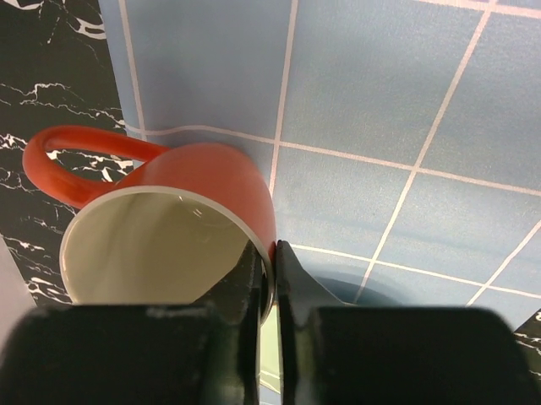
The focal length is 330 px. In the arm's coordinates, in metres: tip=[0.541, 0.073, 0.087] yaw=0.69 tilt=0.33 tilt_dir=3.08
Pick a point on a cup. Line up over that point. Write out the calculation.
Cup: pixel (155, 236)
Going straight down, the gripper lands at: (299, 168)
Error right in the picture ≈ -0.067 m
Error up in the picture ≈ -0.016 m
Picture right, in the arm's axes = (cos(yaw), sin(yaw)) = (cos(0.69), sin(0.69)) = (0.771, 0.637)
Picture up, in the arm's axes = (-sin(yaw), cos(yaw)) = (-0.637, 0.771)
Move = error right · picture right + error up · picture up = -0.067 · (0.771, 0.637) + (-0.016) · (-0.637, 0.771) = (-0.041, -0.055) m
Goal = tip + move = (0.541, 0.073) + (-0.041, -0.055) = (0.500, 0.018) m
Distance to move = √((-0.041)² + (-0.055)²) = 0.069 m
Lined up already (within 0.02 m)? 0.069 ≥ 0.02, so no
